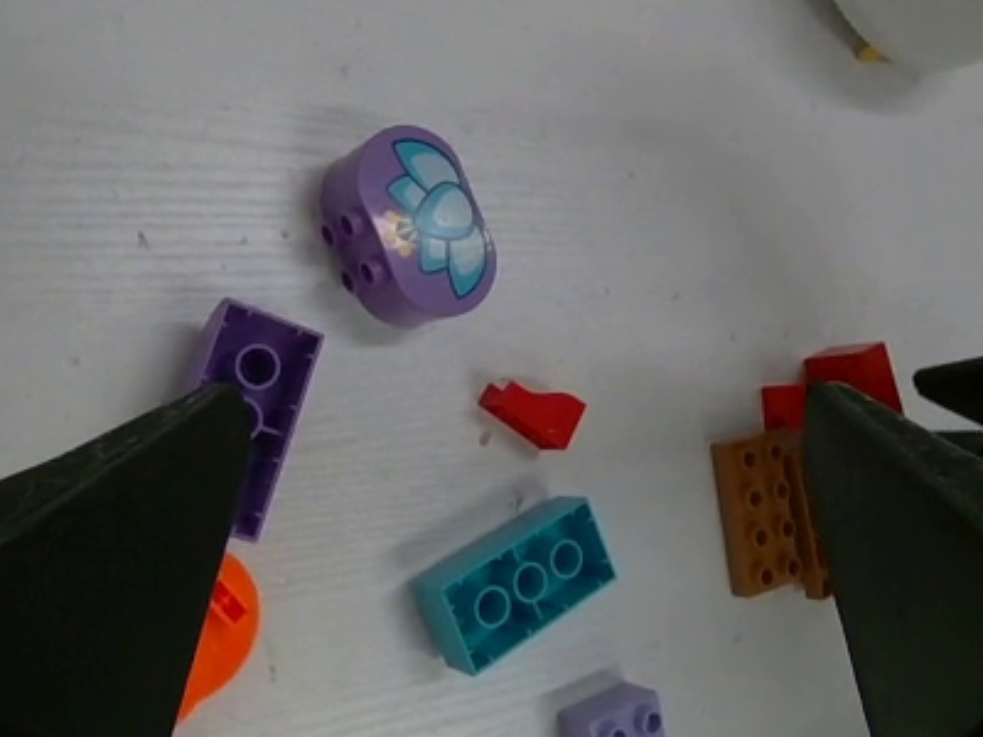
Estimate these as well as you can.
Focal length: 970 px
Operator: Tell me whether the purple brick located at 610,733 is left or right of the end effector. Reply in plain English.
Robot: To line up with the purple brick located at 610,733, the gripper must shift right.
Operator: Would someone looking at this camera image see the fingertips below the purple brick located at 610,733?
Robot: No.
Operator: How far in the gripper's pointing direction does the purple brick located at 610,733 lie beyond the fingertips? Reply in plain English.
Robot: Depth-wise, along the approach, the purple brick located at 610,733 lies in front of the fingers by 9 millimeters.
